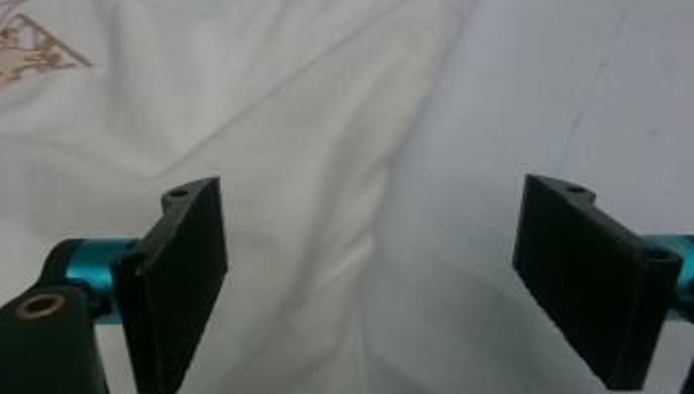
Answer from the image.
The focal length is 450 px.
- d(the surface at (562, 252), the mat at pixel (631, 88)): 8.4 centimeters
- the mat at pixel (631, 88) depth estimate: 13.6 centimeters
- the surface at (411, 156) to the shirt at pixel (231, 119) dist: 5.8 centimeters
- the shirt at pixel (231, 119) z-depth: 14.1 centimeters
- nearer the camera, the surface at (562, 252) or the surface at (482, 41): The surface at (562, 252)
